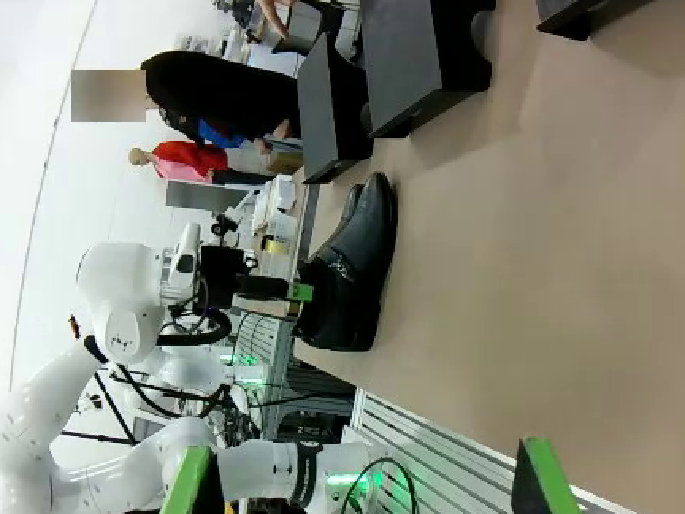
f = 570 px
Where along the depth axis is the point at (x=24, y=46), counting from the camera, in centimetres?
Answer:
471.3 centimetres from the camera.
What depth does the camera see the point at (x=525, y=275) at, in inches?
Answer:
Approximately 20.1 inches.
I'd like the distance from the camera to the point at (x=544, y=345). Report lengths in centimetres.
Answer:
46.2 centimetres, roughly.
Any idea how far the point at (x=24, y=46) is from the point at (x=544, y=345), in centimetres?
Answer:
About 574.4 centimetres apart.
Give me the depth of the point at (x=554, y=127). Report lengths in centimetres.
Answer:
Roughly 50.5 centimetres.
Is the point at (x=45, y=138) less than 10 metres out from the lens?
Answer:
yes
